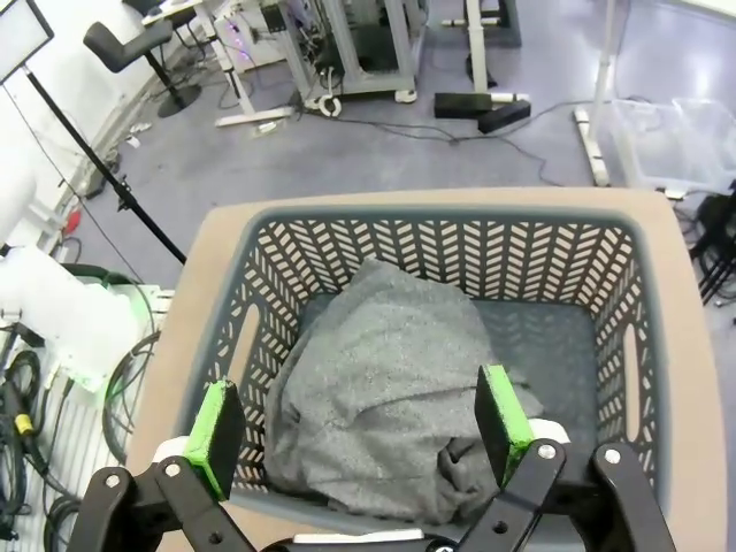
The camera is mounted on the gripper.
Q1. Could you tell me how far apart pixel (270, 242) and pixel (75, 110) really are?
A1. 2.91 m

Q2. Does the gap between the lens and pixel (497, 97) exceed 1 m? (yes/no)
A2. yes

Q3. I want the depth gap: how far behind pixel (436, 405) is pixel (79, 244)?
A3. 1.81 m

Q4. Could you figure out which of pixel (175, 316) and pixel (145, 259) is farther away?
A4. pixel (145, 259)

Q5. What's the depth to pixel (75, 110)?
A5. 2.18 m

